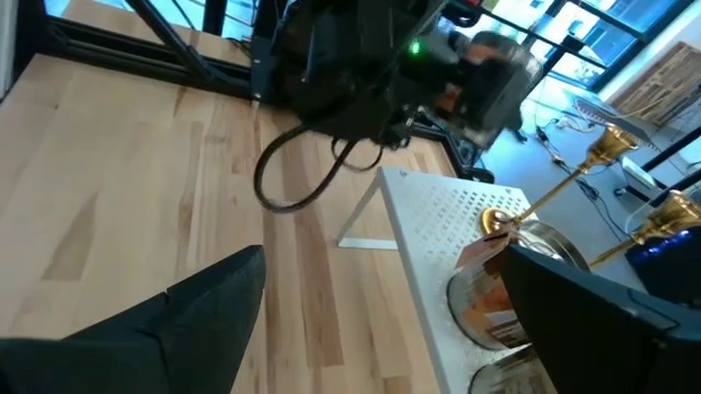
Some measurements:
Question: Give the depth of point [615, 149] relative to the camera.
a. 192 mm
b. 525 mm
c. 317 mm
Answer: c

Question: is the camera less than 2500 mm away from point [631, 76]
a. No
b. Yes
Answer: a

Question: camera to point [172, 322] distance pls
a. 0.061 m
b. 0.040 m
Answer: a

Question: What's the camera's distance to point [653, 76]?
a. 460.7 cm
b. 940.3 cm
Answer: a

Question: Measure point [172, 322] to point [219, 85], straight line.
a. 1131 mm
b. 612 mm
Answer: b

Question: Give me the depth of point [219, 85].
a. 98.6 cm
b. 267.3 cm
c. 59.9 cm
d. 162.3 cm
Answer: c

